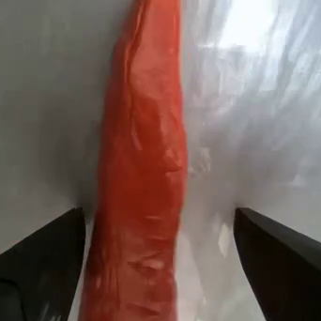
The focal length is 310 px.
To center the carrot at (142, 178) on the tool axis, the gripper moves 0.6 cm left and 2.1 cm up.
